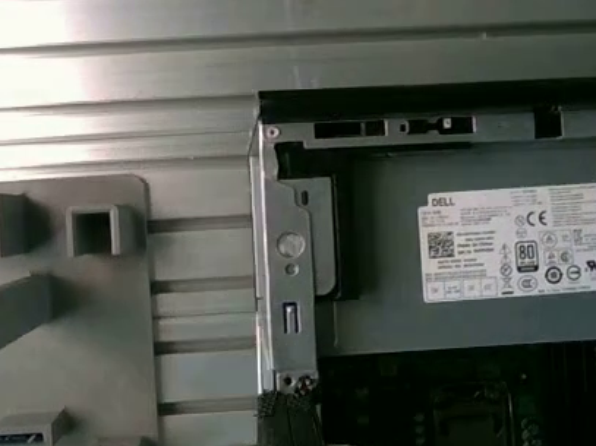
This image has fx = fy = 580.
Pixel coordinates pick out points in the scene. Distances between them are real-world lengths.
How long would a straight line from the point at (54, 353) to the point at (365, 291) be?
~0.231 m
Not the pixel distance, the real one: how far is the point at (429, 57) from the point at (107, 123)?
~0.218 m
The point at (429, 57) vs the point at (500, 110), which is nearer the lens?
The point at (500, 110)
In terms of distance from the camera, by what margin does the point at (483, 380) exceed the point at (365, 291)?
~0.153 m
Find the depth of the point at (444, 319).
~0.233 m
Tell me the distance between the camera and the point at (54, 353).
~0.362 m
